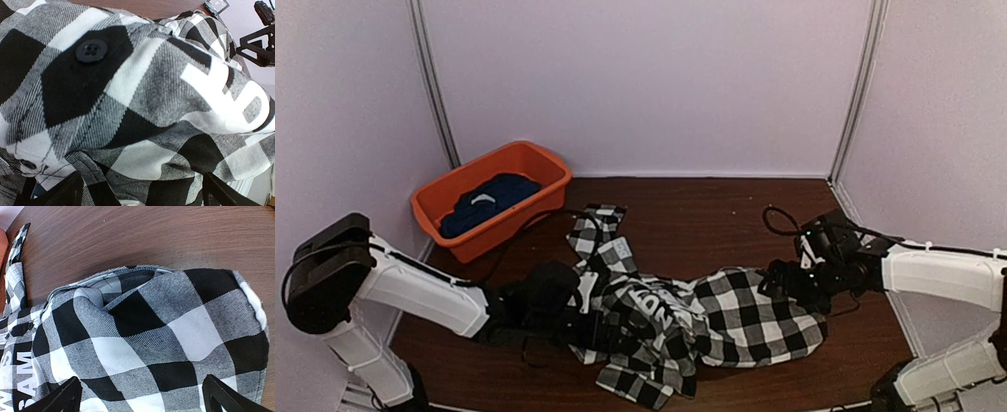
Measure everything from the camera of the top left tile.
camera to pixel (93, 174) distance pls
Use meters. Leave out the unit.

0.087

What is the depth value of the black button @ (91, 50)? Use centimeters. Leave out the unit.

5.5

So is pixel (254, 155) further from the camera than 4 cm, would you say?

Yes.

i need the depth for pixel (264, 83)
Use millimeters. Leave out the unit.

457

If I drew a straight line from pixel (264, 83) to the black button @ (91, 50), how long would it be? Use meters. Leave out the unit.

0.681

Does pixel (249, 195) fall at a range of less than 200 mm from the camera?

No.

